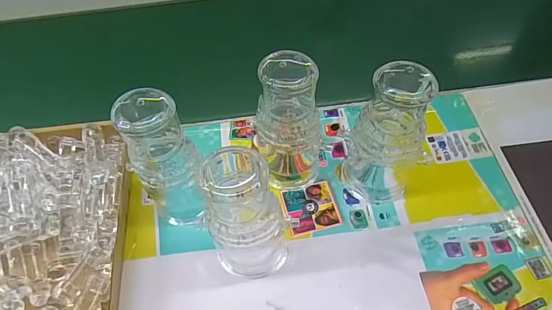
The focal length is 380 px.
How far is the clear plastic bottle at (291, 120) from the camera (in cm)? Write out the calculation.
Endpoints: (287, 50), (287, 189)
Actual size ≈ 15.1 cm
Size in pixels = 189 - 50 = 139 px
Distance from the camera = focal length * actual size / size in pixels = 380 * 15.1 / 139 = 41.3 cm
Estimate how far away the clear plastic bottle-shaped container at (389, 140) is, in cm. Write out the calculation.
Endpoints: (418, 63), (360, 199)
Actual size ≈ 15.7 cm
Size in pixels = sqrt((418 - 360)^2 + (199 - 63)^2) = 148 px
Distance from the camera = focal length * actual size / size in pixels = 380 * 15.7 / 148 = 40.3 cm
